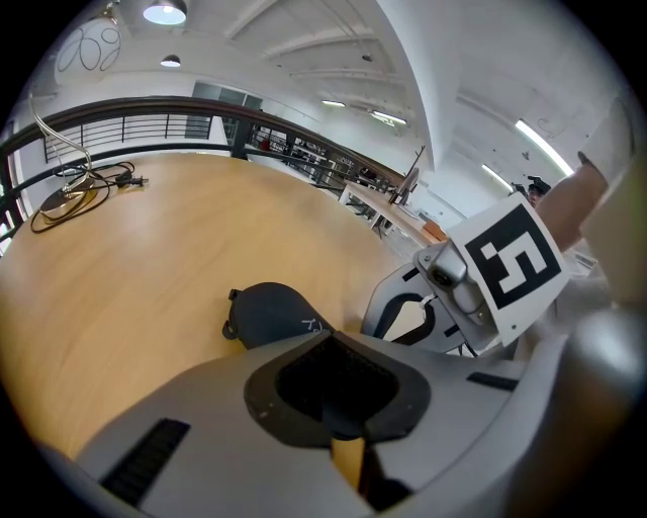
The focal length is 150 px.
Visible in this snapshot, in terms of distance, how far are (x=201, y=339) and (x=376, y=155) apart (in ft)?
21.958

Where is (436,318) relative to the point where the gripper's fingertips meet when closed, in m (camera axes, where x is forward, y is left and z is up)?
(0.002, -0.088, 0.001)

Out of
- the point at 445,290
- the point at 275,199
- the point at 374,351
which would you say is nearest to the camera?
the point at 374,351

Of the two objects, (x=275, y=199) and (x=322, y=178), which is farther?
(x=322, y=178)

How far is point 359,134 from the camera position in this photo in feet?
16.304

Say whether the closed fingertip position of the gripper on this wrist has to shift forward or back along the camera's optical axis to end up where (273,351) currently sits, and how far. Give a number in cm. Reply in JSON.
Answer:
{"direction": "back", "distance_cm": 3.6}

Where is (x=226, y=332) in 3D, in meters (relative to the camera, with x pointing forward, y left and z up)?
(0.119, 0.093, -0.069)

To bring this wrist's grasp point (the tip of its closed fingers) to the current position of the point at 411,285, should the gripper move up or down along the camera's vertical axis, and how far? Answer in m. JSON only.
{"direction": "up", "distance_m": 0.028}

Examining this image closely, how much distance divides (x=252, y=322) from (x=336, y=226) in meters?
0.346

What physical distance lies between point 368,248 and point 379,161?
20.561 feet

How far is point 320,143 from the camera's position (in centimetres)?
104.7

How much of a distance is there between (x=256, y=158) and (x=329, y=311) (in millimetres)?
5746

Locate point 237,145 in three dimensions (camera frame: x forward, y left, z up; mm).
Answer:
(665, 499, 636)

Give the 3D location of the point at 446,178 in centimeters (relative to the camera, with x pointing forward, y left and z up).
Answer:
(413.2, -417.8, 278.5)

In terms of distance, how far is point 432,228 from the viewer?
1094 mm

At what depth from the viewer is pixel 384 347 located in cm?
7.9

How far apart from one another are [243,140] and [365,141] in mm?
6192

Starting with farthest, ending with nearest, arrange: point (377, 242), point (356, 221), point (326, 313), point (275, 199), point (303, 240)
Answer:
point (356, 221)
point (377, 242)
point (275, 199)
point (303, 240)
point (326, 313)

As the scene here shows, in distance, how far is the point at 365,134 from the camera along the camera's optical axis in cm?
485.1

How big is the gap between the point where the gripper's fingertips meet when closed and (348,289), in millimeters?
142

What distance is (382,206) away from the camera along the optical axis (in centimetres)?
103.4

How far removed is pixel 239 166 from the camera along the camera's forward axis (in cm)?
48.9

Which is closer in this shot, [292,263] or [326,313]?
[326,313]

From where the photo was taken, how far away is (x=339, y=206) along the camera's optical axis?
0.567 metres

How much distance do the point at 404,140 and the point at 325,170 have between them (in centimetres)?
529.2

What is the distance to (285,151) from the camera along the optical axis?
3885mm

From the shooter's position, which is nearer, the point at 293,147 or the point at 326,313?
the point at 326,313
